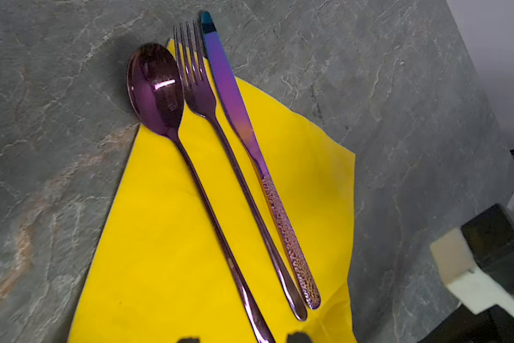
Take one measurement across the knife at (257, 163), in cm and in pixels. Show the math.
Actual span ≈ 21.8 cm
Edge pixels: (201, 21), (314, 309)
Span in pixels = √((314 - 201)² + (309 - 21)²) = 309 px
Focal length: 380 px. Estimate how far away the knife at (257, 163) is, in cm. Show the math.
Distance = focal length · actual span / span in pixels = 380 · 21.8 / 309 = 26.8 cm
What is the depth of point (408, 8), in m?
0.48
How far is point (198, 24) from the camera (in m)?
0.28
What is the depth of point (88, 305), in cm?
19.8
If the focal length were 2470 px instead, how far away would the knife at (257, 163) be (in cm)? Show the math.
Distance = focal length · actual span / span in pixels = 2470 · 21.8 / 309 = 174.3 cm
